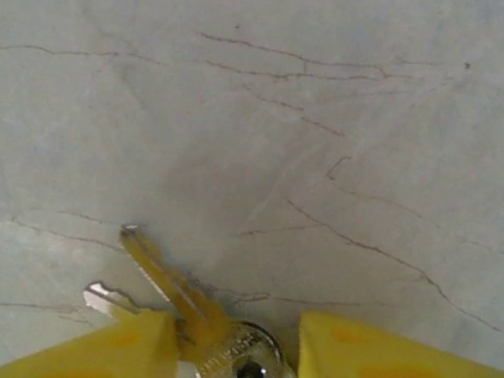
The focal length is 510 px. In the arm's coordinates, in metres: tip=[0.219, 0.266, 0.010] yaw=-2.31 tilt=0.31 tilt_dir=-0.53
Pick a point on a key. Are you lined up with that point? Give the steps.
Key: pixel (171, 283)
Spot straight below the gripper: (234, 336)
Gap right in the image: about -0.012 m
Gap up in the image: about 0.010 m
Image right, in the arm's axes = (cos(yaw), sin(yaw)) = (cos(-2.31), sin(-2.31)) = (-0.674, -0.739)
Image up, in the arm's axes = (-sin(yaw), cos(yaw)) = (0.739, -0.674)
Move = gap right * image right + gap up * image up = -0.012 * (-0.674, -0.739) + 0.010 * (0.739, -0.674) = (0.015, 0.002) m
New position = tip + move = (0.219, 0.266) + (0.015, 0.002) = (0.234, 0.268) m
Length of the move = sqrt(0.015^2 + 0.002^2) = 0.015 m
Lined up (within 0.02 m)? 0.015 < 0.02, so yes
